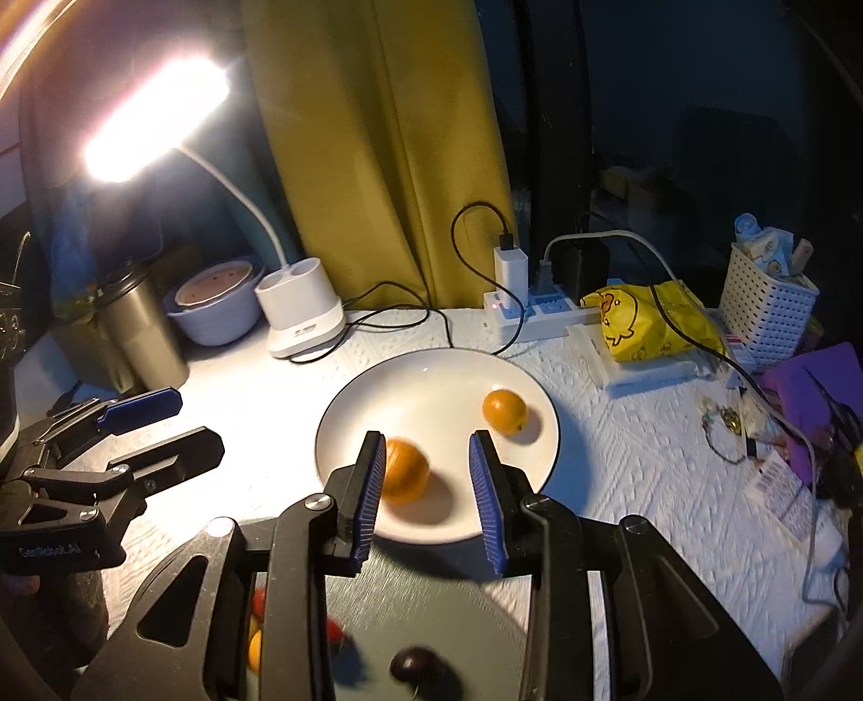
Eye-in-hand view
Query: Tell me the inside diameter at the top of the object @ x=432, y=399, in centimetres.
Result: 16.5cm
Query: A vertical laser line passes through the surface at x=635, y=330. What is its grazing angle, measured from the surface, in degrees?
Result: 32 degrees
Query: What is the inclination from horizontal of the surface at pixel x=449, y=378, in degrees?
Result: 30 degrees
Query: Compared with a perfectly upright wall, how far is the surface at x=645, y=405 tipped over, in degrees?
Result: 90 degrees
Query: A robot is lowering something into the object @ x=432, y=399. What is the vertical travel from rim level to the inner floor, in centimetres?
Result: 2.3cm
